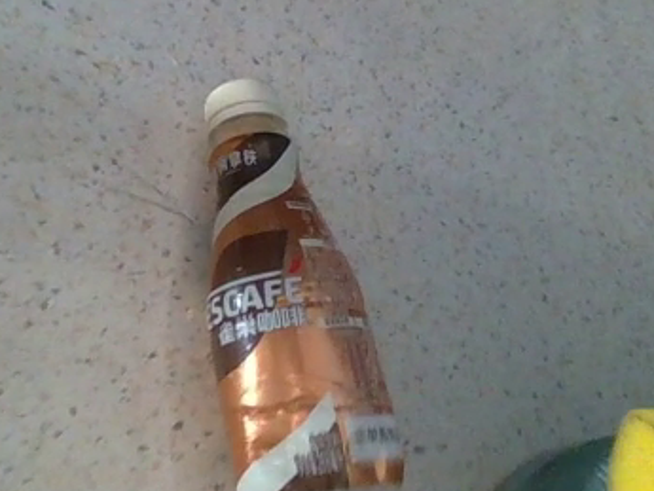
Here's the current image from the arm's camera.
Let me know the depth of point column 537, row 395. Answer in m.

around 0.362 meters

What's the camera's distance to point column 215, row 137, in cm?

around 29.6 centimeters

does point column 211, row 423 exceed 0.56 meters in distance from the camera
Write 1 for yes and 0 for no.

0

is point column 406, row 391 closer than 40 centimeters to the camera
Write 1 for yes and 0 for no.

1

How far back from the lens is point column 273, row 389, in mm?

around 246 millimeters

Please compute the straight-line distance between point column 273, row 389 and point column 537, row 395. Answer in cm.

around 16.4 centimeters

